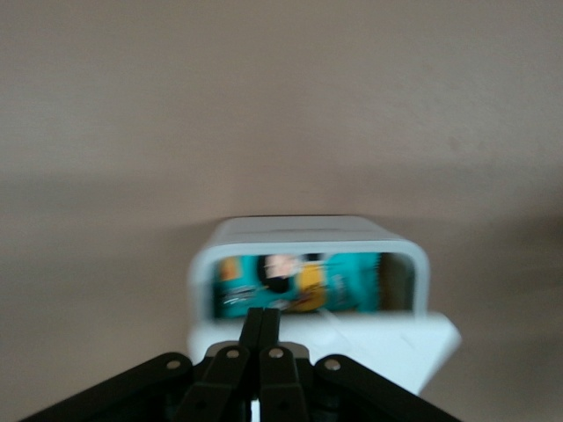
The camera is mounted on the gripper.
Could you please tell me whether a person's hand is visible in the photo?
No, none is visible.
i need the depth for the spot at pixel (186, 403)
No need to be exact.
9 centimeters.
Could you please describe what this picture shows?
A black gripper is in front of an open white container holding a teal packet with yellow and dark printed patches, set against a plain brownish-grey background.
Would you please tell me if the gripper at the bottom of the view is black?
Yes, the gripper is black.
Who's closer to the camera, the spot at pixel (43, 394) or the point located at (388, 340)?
The point located at (388, 340).
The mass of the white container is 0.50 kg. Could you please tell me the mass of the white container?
The white container has a mass of 0.50 kg.
